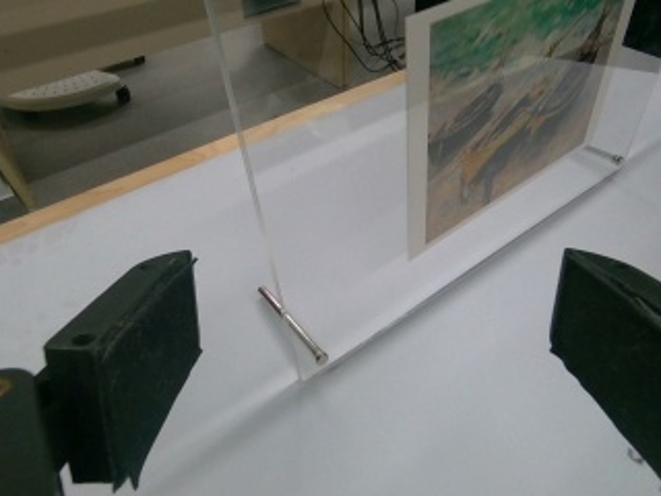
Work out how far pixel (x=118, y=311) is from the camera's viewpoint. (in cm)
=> 7.1 centimeters.
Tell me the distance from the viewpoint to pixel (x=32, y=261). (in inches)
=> 12.7 inches.
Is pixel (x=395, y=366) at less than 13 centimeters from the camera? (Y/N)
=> N.
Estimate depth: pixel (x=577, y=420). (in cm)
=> 23.6 centimeters.
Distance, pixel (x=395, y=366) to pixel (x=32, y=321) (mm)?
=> 234 millimeters.
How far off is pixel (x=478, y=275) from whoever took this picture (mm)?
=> 306 millimeters.
